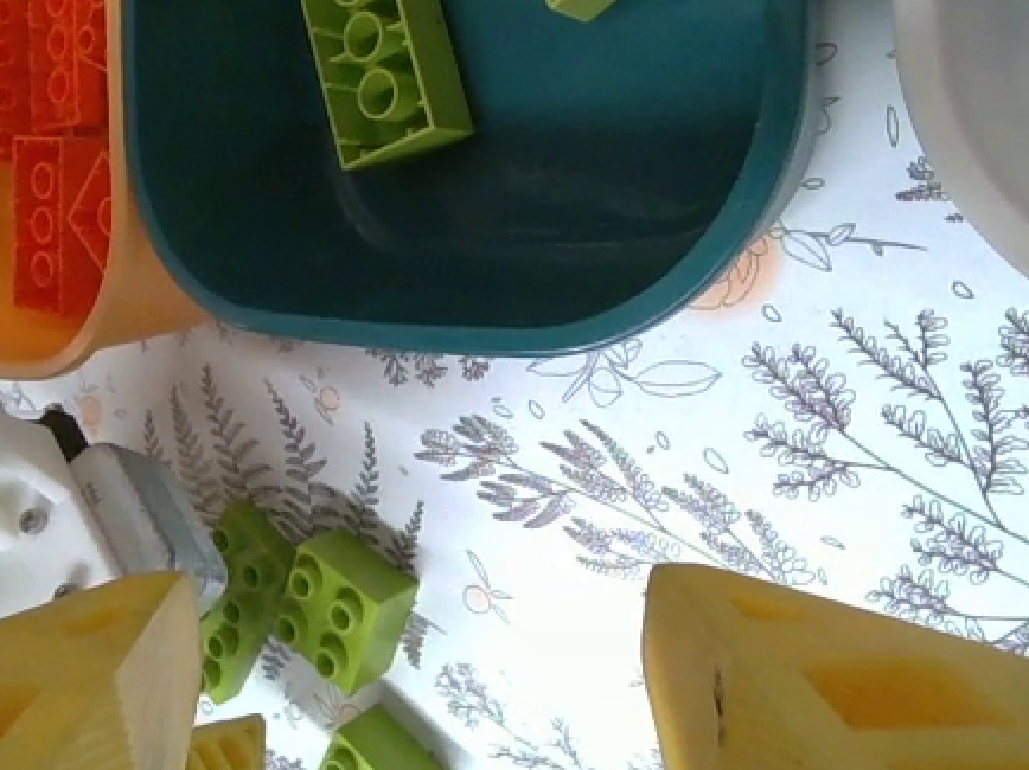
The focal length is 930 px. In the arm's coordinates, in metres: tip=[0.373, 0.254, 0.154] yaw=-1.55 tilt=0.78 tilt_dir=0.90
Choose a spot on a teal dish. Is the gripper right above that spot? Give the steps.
Teal dish: pixel (667, 140)
Going straight down, the gripper lands at: (795, 426)
Gap right in the image ≈ -0.025 m
Gap up in the image ≈ 0.065 m
Image right, in the arm's axes = (cos(yaw), sin(yaw)) = (cos(-1.55), sin(-1.55)) = (0.021, -1.000)
Image up, in the arm's axes = (-sin(yaw), cos(yaw)) = (1.000, 0.021)
Move = gap right × image right + gap up × image up = -0.025 × (0.021, -1.000) + 0.065 × (1.000, 0.021) = (0.064, 0.026) m
New position = tip + move = (0.373, 0.254) + (0.064, 0.026) = (0.437, 0.280) m
Distance to move = √(0.064² + 0.026²) = 0.069 m
Lined up (within 0.02 m)? 0.069 ≥ 0.02, so no
